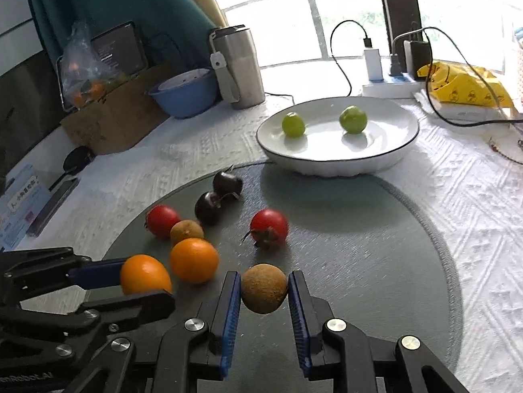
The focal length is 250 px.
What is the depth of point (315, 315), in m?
0.09
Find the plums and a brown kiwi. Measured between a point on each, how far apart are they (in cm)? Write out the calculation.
Plums: pixel (207, 208), depth ≈ 20.7 cm
Brown kiwi: pixel (264, 288), depth ≈ 11.1 cm
Offset in the image plane ≈ 6.2 cm
Depth offset = 20.7 - 11.1 = 9.6 cm
Distance = √(offset in the image plane² + depth offset²) = √(6.2² + 9.6²) = 11.4 cm
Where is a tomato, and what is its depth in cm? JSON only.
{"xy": [162, 220], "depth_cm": 20.9}
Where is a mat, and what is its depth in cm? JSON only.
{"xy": [367, 252], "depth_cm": 15.6}
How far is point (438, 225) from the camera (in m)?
0.15
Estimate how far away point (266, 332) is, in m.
0.14
